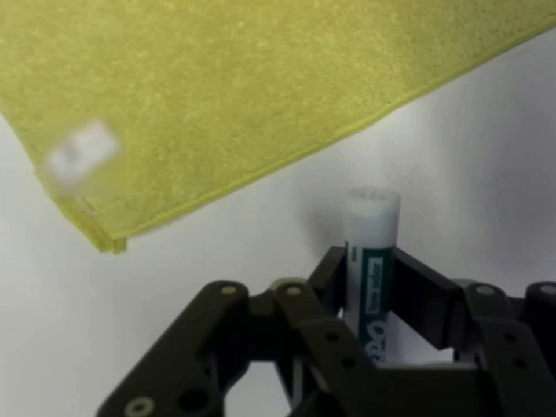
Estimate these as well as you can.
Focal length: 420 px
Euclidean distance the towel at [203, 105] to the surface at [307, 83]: 4.9 centimeters
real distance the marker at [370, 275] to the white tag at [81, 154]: 14.3 centimeters
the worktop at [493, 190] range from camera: 21.2 centimeters
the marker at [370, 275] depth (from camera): 15.1 centimeters
